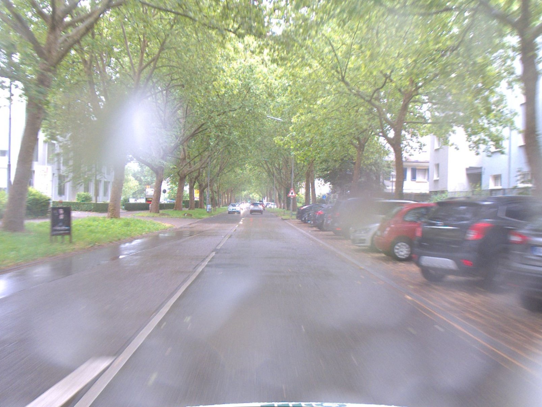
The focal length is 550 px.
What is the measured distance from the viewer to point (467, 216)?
9677 mm

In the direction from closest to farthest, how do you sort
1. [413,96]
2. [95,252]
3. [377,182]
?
[95,252], [413,96], [377,182]

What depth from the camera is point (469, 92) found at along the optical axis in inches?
840

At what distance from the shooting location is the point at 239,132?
1894 inches

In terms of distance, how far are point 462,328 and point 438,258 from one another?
10.0ft

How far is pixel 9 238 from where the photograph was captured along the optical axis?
19029mm

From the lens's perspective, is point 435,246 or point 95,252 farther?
point 95,252

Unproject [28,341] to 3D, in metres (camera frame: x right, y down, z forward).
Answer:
(-2.86, 1.55, 6.48)

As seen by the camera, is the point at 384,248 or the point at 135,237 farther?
the point at 135,237

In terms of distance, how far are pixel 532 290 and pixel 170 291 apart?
6.03m

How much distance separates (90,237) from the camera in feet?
69.6

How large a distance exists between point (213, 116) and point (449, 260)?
3577 centimetres

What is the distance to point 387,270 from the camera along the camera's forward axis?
42.6ft

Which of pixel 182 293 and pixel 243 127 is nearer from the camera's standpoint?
pixel 182 293

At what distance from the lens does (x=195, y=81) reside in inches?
1388

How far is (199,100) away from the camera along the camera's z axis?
3800cm

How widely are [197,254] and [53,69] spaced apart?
31.7 feet

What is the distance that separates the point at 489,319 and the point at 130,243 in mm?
17585

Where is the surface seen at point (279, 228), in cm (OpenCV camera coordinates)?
(81, 223, 5147)

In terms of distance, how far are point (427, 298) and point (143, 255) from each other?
10.1 m

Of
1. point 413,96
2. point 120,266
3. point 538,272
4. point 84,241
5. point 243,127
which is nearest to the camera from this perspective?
point 538,272

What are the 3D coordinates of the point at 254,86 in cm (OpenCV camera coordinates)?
(-131, -880, 4318)

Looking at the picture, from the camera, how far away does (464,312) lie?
792cm
